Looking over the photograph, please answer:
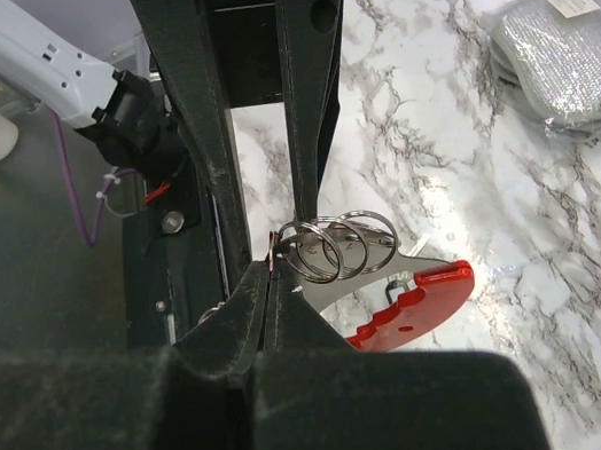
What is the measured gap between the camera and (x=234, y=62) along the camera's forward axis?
15.9 cm

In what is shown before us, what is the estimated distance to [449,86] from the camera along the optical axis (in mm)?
491

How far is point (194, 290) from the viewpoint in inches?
19.81

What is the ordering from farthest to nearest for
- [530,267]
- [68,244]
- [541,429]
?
1. [68,244]
2. [530,267]
3. [541,429]

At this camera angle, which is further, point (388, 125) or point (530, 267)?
point (388, 125)

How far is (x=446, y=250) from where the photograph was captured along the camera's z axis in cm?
42.5

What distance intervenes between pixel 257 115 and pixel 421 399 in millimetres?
564

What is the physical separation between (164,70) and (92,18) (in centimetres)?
68.7

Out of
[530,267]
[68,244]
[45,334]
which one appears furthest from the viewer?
[68,244]

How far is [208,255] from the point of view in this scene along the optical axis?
0.514 meters

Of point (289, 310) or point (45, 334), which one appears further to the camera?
point (45, 334)

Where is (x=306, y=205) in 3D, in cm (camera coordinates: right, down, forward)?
(0.2, -0.6, 14.8)

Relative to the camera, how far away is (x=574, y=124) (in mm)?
382

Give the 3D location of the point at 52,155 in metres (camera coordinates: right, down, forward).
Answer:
(-0.386, -0.109, 0.684)

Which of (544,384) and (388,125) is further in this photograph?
(388,125)

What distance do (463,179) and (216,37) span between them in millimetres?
354

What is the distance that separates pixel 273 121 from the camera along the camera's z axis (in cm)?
55.7

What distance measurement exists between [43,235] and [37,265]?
0.146 ft

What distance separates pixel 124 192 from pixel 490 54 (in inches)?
18.86

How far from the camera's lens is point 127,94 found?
1.518 feet

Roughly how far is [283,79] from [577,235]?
1.171ft

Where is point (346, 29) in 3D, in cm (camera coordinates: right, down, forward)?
(6.0, -25.3, 57.4)

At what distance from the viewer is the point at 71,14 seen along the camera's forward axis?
2.208 ft
